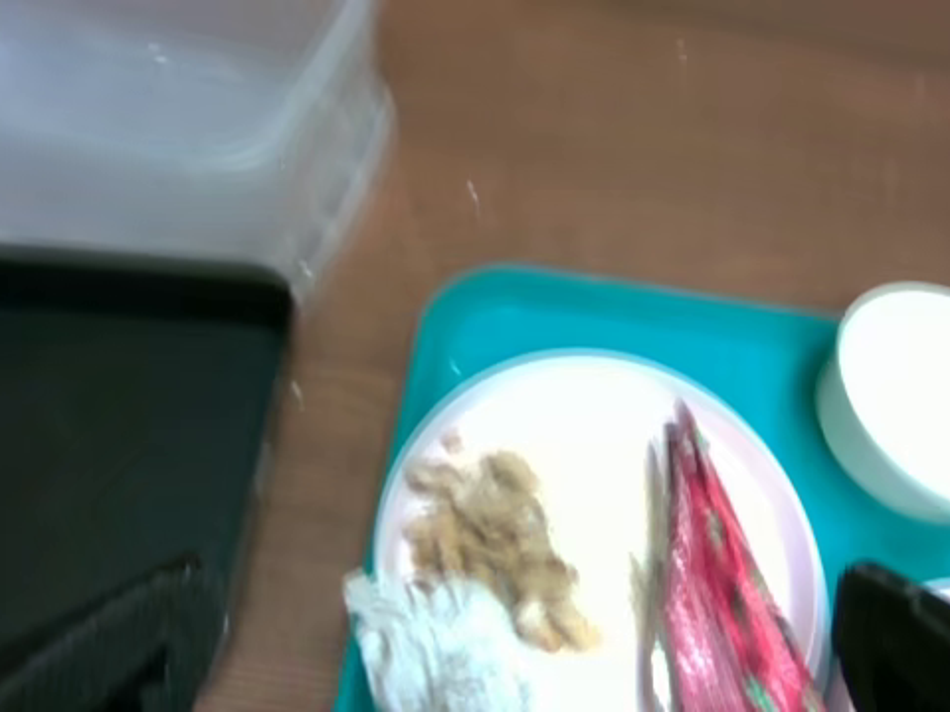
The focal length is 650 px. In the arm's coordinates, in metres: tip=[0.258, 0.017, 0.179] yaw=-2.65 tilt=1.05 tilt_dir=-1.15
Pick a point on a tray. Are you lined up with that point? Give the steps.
Tray: at (509, 313)
Going straight down, the gripper lands at: (471, 691)
Gap right in the image ~ 0.012 m
Gap up in the image ~ 0.188 m
Image right, in the arm's axes = (cos(yaw), sin(yaw)) = (cos(-2.65), sin(-2.65)) = (-0.882, -0.472)
Image up, in the arm's axes = (-sin(yaw), cos(yaw)) = (0.472, -0.882)
Move = gap right * image right + gap up * image up = 0.012 * (-0.882, -0.472) + 0.188 * (0.472, -0.882) = (0.078, -0.171) m
New position = tip + move = (0.258, 0.017) + (0.078, -0.171) = (0.336, -0.154) m
Length of the move = sqrt(0.078**2 + (-0.171)**2) = 0.188 m
Lined up (within 0.02 m)? 0.188 >= 0.02, so no
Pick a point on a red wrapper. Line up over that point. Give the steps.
Red wrapper: at (741, 673)
Going straight down, the gripper lands at: (471, 691)
Gap right in the image ~ 0.095 m
Gap up in the image ~ 0.008 m
Image right, in the arm's axes = (cos(yaw), sin(yaw)) = (cos(-2.65), sin(-2.65)) = (-0.882, -0.472)
Image up, in the arm's axes = (-sin(yaw), cos(yaw)) = (0.472, -0.882)
Move = gap right * image right + gap up * image up = 0.095 * (-0.882, -0.472) + 0.008 * (0.472, -0.882) = (-0.080, -0.052) m
New position = tip + move = (0.258, 0.017) + (-0.080, -0.052) = (0.178, -0.035) m
Length of the move = sqrt((-0.080)**2 + (-0.052)**2) = 0.095 m
Lined up before the move (within 0.02 m)? 0.095 >= 0.02, so no
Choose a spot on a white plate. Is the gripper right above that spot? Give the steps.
White plate: at (565, 406)
Going straight down, the gripper lands at: (471, 691)
Gap right in the image ~ 0.040 m
Gap up in the image ~ 0.130 m
Image right, in the arm's axes = (cos(yaw), sin(yaw)) = (cos(-2.65), sin(-2.65)) = (-0.882, -0.472)
Image up, in the arm's axes = (-sin(yaw), cos(yaw)) = (0.472, -0.882)
Move = gap right * image right + gap up * image up = 0.040 * (-0.882, -0.472) + 0.130 * (0.472, -0.882) = (0.026, -0.134) m
New position = tip + move = (0.258, 0.017) + (0.026, -0.134) = (0.284, -0.117) m
Length of the move = sqrt(0.026**2 + (-0.134)**2) = 0.136 m
Lined up (within 0.02 m)? 0.136 >= 0.02, so no
